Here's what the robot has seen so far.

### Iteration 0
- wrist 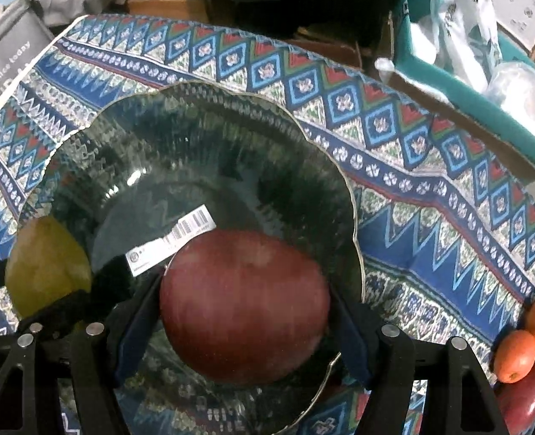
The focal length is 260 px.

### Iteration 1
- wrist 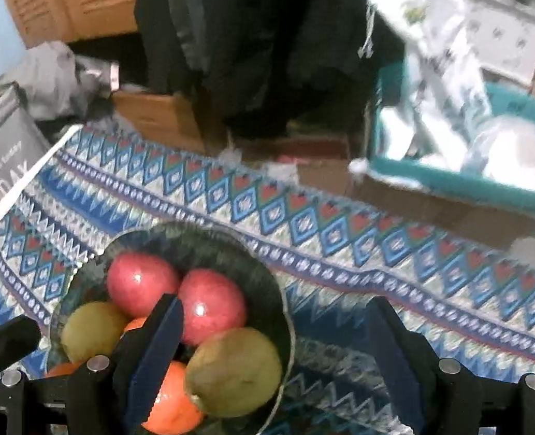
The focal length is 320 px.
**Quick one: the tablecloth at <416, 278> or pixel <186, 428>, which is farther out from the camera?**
the tablecloth at <416, 278>

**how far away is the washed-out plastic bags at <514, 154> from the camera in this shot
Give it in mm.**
Close to 382 mm.

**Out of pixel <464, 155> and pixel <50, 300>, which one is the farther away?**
The farther one is pixel <464, 155>.

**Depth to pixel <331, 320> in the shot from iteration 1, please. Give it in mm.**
It's roughly 277 mm from the lens.

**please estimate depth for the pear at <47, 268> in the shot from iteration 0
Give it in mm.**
107 mm, roughly.

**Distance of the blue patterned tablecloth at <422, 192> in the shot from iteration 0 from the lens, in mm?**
About 158 mm.

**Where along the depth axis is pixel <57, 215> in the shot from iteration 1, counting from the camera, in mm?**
Its depth is about 405 mm.

